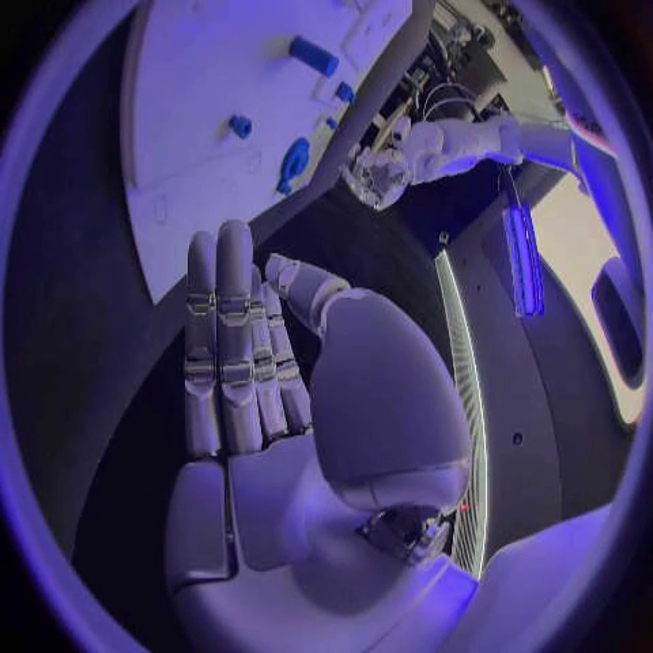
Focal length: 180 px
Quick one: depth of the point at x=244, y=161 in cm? 15.2 cm
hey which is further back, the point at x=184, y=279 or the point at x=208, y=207 The point at x=184, y=279
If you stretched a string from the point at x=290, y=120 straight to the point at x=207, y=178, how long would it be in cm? 12.1 cm
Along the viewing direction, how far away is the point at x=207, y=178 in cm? 12.2 cm
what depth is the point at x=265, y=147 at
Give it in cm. 16.7 cm
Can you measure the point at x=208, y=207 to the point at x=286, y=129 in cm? 12.3 cm
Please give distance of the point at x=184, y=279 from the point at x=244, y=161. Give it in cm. 12.8 cm
